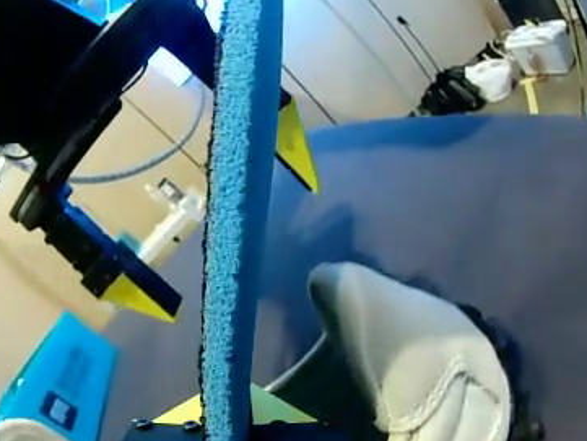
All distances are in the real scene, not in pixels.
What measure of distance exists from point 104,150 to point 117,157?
105 millimetres

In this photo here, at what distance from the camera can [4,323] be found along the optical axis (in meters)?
1.70

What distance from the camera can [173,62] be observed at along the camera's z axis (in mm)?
1595

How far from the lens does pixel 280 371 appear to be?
0.846 feet

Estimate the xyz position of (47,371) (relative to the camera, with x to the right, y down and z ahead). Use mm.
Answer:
(-368, 227, 387)

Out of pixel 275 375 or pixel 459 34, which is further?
pixel 459 34

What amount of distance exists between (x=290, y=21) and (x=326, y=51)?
282 mm

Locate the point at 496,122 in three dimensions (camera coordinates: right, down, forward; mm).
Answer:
(210, -102, 297)

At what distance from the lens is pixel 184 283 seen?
24.02 inches

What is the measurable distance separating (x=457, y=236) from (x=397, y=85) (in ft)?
7.09

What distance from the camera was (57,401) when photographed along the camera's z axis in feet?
1.18

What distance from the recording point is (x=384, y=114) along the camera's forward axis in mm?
2162

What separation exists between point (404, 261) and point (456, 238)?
46 millimetres

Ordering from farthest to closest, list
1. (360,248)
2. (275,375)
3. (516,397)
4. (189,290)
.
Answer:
1. (189,290)
2. (360,248)
3. (275,375)
4. (516,397)

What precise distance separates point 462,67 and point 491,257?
90.23 inches

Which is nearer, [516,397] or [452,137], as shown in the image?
[516,397]

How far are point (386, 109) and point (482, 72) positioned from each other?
0.72 metres

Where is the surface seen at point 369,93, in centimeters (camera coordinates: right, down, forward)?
(51.3, -82.1, 209.5)

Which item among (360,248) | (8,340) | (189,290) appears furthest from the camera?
(8,340)

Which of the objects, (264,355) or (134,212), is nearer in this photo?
(264,355)

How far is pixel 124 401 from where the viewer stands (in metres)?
0.41

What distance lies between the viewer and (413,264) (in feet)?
0.82

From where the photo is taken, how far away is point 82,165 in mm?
2017
